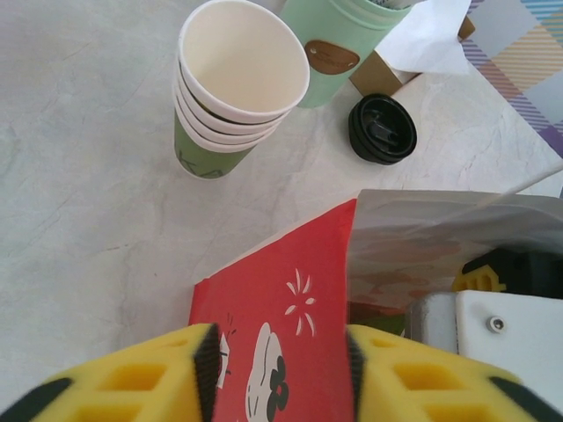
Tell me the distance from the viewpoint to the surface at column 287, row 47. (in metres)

Around 0.246 metres.

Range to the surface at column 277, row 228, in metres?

Approximately 0.371 metres.

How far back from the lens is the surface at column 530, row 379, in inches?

Depth: 4.1 inches.

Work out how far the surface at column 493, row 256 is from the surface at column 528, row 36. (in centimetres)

60.0 centimetres

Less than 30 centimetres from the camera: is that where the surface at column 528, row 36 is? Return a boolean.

false

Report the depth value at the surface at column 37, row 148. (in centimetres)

I'd estimate 30.6 centimetres.

